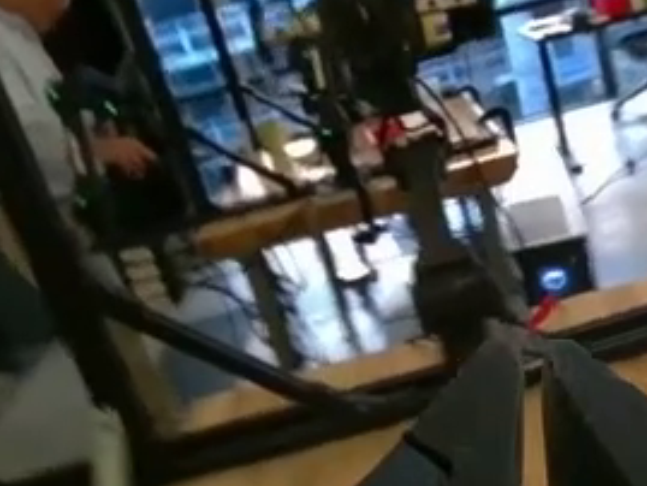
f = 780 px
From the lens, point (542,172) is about 4.09m away.
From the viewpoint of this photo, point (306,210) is 1.78m away.
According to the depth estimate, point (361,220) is 1.77m from the camera.
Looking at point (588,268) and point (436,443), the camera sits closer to point (436,443).
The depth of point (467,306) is 0.79m.
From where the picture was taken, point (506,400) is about 0.08m away.
